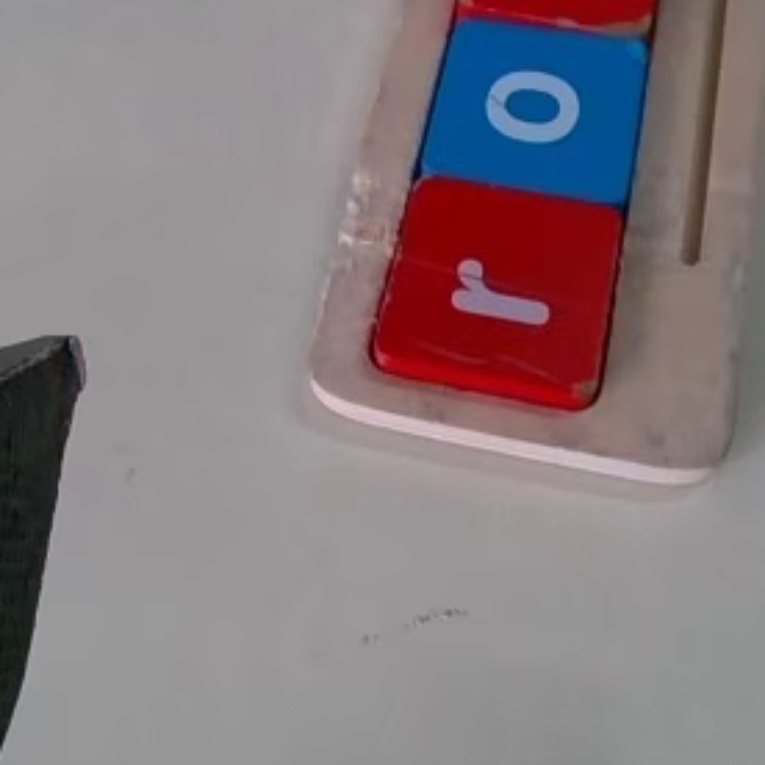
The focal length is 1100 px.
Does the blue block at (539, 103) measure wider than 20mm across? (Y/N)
Y
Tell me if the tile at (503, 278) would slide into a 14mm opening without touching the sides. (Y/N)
N
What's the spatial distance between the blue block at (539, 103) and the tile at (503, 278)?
30mm
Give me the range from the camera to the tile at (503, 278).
151mm
